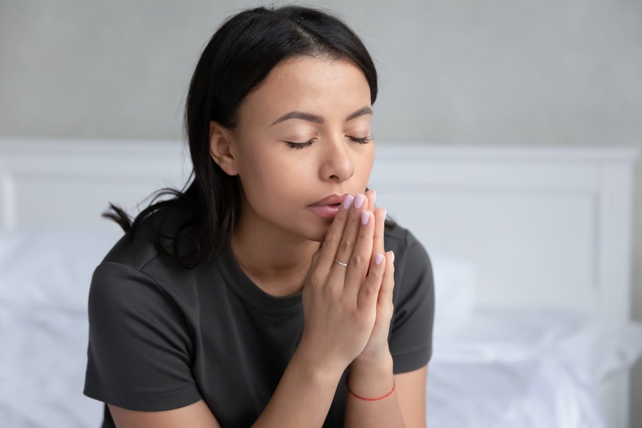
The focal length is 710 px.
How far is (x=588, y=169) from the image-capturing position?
2.15 meters

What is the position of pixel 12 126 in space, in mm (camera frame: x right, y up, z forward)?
(-1194, 339, 2750)

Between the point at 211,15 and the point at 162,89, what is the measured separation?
32 cm

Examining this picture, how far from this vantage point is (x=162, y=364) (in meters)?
1.02

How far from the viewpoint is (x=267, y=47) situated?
3.23 ft

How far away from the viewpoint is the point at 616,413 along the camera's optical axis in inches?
80.5

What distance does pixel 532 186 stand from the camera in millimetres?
2186

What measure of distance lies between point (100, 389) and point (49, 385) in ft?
2.00

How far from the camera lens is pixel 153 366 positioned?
1018 millimetres

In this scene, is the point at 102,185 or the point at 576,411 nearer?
the point at 576,411

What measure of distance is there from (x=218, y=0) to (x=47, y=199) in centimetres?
95

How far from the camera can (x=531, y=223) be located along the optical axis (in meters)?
2.21

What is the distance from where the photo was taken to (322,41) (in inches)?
39.5

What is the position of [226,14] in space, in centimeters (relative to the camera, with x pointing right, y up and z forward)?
(-33, 70, 249)

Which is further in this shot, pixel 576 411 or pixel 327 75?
pixel 576 411

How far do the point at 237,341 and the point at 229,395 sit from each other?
0.09m

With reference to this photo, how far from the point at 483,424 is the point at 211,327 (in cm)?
61

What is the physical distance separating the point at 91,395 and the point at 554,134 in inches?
67.5

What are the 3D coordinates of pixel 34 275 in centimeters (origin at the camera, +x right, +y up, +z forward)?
(-83, -18, 206)

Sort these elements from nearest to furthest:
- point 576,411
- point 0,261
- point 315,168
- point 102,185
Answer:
point 315,168
point 576,411
point 0,261
point 102,185

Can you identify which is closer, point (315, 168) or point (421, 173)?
point (315, 168)

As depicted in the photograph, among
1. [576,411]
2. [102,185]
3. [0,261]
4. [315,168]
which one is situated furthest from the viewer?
[102,185]

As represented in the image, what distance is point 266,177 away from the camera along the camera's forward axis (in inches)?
39.3
